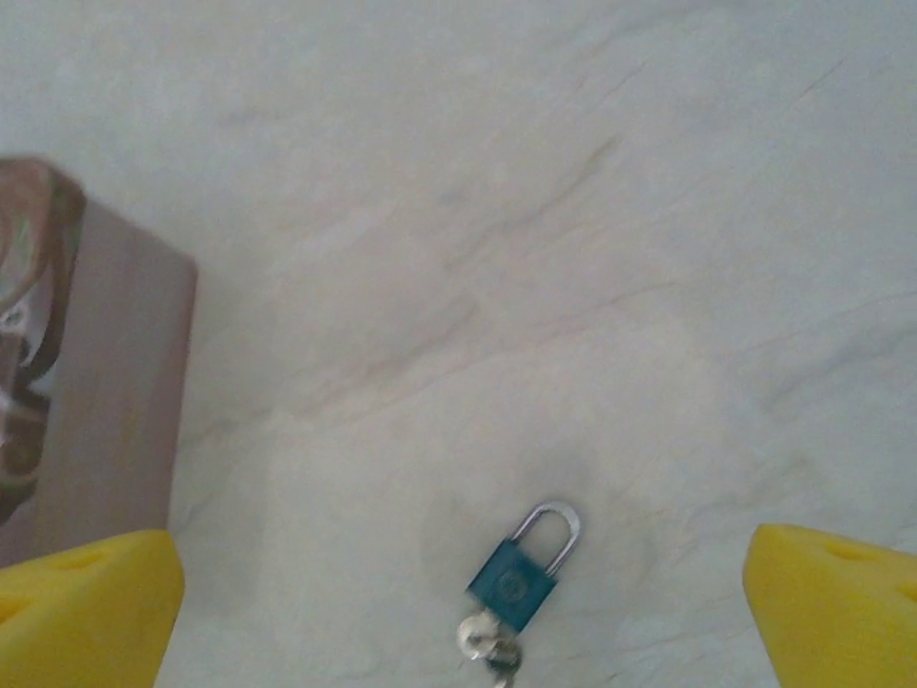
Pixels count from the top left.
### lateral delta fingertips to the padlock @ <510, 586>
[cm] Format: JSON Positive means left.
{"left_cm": -2.0}

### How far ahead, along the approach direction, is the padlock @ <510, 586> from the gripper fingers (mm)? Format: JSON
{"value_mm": 80}

